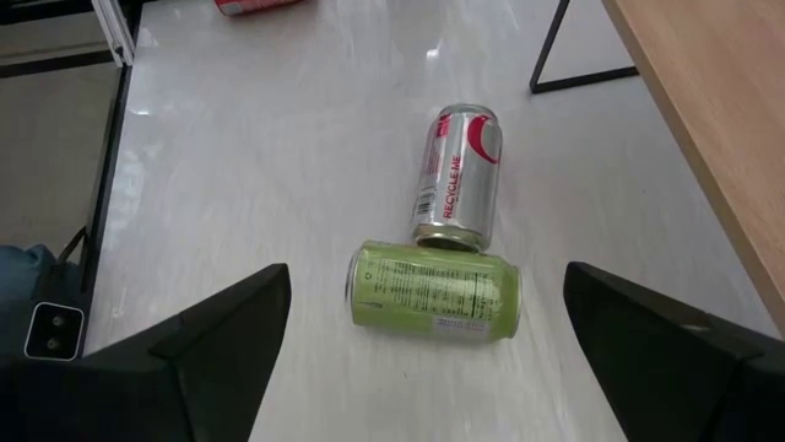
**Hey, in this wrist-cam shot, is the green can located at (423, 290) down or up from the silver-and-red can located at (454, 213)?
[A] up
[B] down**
B

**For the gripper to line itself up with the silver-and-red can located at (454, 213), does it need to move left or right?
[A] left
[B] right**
B

